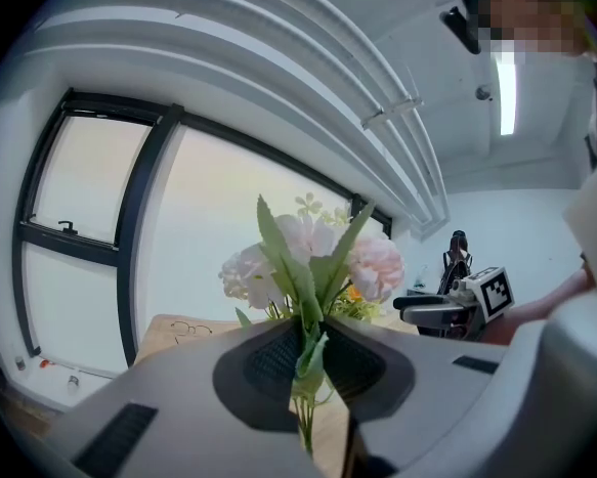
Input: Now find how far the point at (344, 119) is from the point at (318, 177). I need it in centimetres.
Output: Best guess: 48.3 cm.
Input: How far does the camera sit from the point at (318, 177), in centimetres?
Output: Somewhere near 120.8 cm.
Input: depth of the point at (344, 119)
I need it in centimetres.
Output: About 84.3 cm.
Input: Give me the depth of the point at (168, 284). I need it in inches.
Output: The camera is 28.1 in from the point at (168, 284).
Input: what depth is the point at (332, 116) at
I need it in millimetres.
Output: The depth is 841 mm.
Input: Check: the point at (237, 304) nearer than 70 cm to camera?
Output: no
